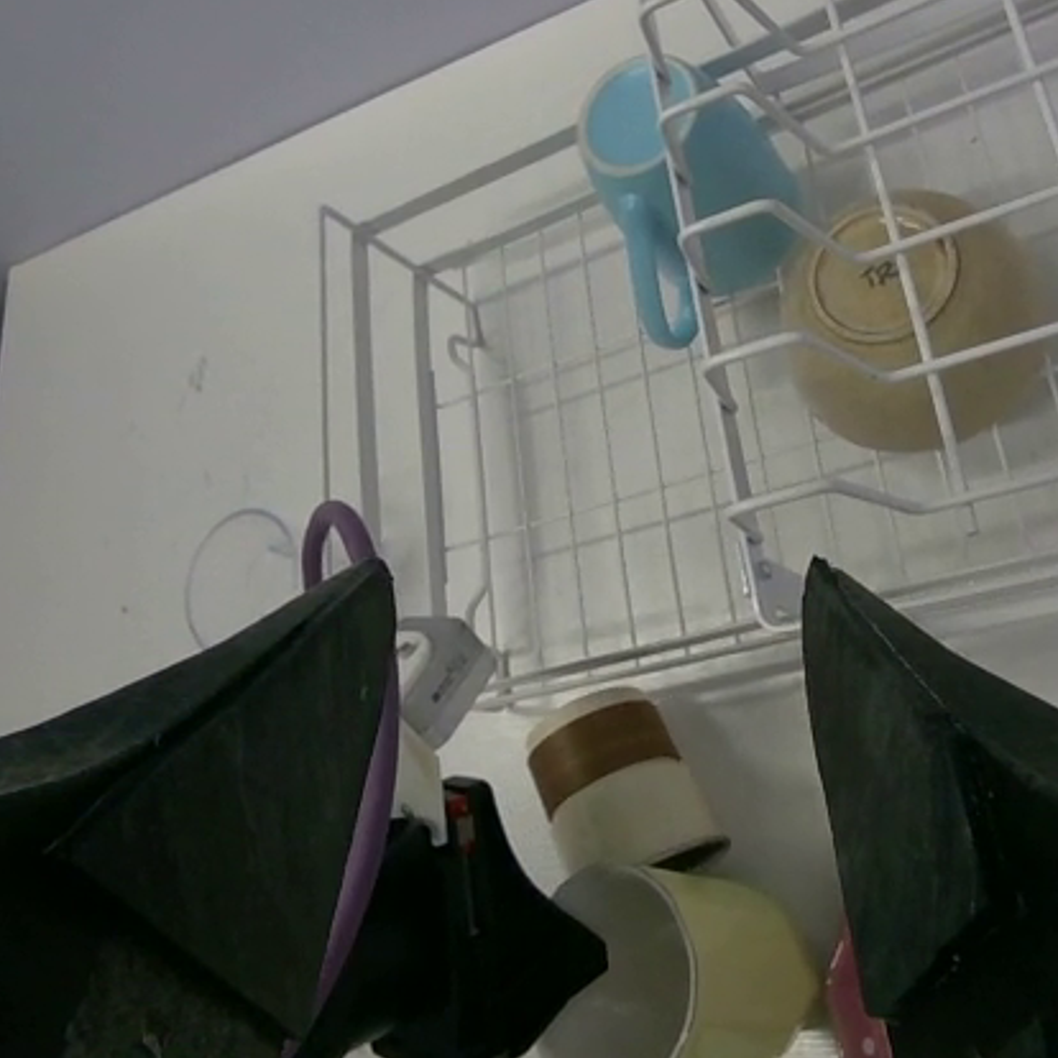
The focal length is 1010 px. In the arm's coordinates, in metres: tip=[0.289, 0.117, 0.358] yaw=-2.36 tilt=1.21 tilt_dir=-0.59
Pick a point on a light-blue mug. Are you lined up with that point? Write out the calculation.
Light-blue mug: at (737, 164)
Where the gripper would land if lowered straight down: (987, 704)
Offset right in the picture ~ -0.066 m
Offset up in the picture ~ 0.227 m
Picture right, in the arm's axes = (cos(yaw), sin(yaw)) = (cos(-2.36), sin(-2.36)) = (-0.710, -0.704)
Picture up, in the arm's axes = (-sin(yaw), cos(yaw)) = (0.704, -0.710)
Move = offset right * picture right + offset up * picture up = -0.066 * (-0.710, -0.704) + 0.227 * (0.704, -0.710) = (0.207, -0.115) m
Goal = tip + move = (0.289, 0.117) + (0.207, -0.115) = (0.496, 0.002) m
Length of the move = sqrt(0.207**2 + (-0.115)**2) = 0.237 m
Lined up (within 0.02 m)? 0.237 >= 0.02, so no
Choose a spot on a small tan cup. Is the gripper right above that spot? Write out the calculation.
Small tan cup: at (622, 801)
Where the gripper would land if lowered straight down: (987, 704)
Offset right in the picture ~ -0.150 m
Offset up in the picture ~ -0.042 m
Picture right, in the arm's axes = (cos(yaw), sin(yaw)) = (cos(-2.36), sin(-2.36)) = (-0.710, -0.704)
Picture up, in the arm's axes = (-sin(yaw), cos(yaw)) = (0.704, -0.710)
Move = offset right * picture right + offset up * picture up = -0.150 * (-0.710, -0.704) + (-0.042) * (0.704, -0.710) = (0.077, 0.135) m
Goal = tip + move = (0.289, 0.117) + (0.077, 0.135) = (0.366, 0.252) m
Length of the move = sqrt(0.077**2 + 0.135**2) = 0.155 m
Lined up (within 0.02 m)? 0.155 >= 0.02, so no
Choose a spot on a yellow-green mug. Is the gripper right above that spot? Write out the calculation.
Yellow-green mug: at (706, 987)
Where the gripper would land if lowered straight down: (987, 704)
Offset right in the picture ~ -0.089 m
Offset up in the picture ~ -0.104 m
Picture right, in the arm's axes = (cos(yaw), sin(yaw)) = (cos(-2.36), sin(-2.36)) = (-0.710, -0.704)
Picture up, in the arm's axes = (-sin(yaw), cos(yaw)) = (0.704, -0.710)
Move = offset right * picture right + offset up * picture up = -0.089 * (-0.710, -0.704) + (-0.104) * (0.704, -0.710) = (-0.010, 0.136) m
Goal = tip + move = (0.289, 0.117) + (-0.010, 0.136) = (0.279, 0.253) m
Length of the move = sqrt((-0.010)**2 + 0.136**2) = 0.136 m
Lined up (within 0.02 m)? 0.136 >= 0.02, so no
